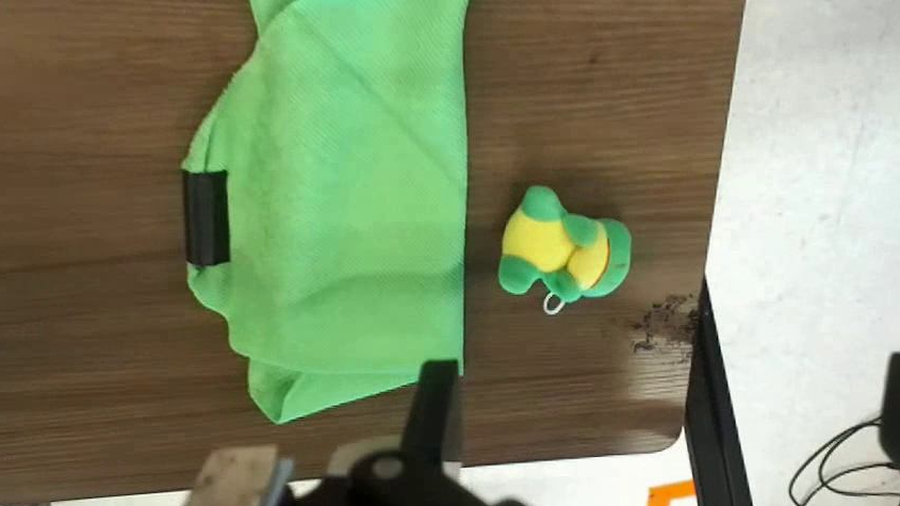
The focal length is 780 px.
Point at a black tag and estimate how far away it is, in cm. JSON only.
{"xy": [205, 217], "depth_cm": 36.6}
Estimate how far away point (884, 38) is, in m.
1.13
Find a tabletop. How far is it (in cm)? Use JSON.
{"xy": [606, 52], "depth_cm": 35.6}
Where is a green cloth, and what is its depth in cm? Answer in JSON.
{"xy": [350, 191], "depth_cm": 35.8}
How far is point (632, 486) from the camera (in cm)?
152.3
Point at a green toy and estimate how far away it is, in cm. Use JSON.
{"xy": [567, 246], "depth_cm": 37.9}
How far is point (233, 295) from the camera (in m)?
0.39
